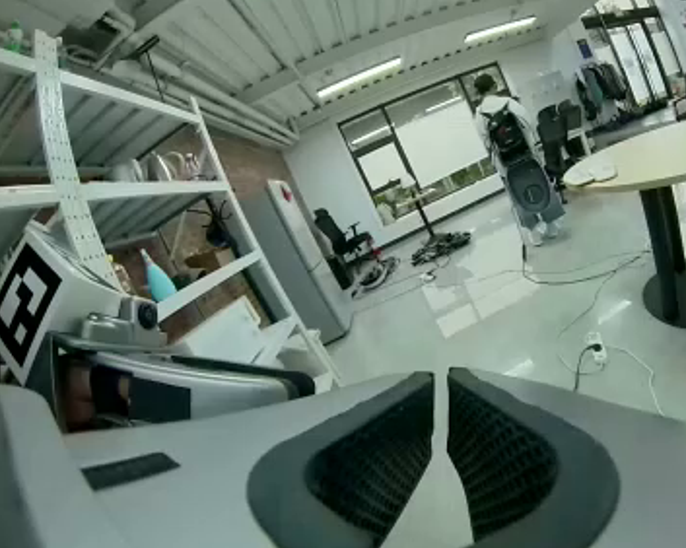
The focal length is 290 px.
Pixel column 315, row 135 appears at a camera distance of five hundred three centimetres.
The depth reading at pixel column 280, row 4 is one hundred ninety-nine centimetres.
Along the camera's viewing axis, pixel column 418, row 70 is four hundred thirty-three centimetres out.
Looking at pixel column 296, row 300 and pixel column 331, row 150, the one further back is pixel column 331, row 150.
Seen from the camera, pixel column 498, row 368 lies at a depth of one hundred thirty-three centimetres.
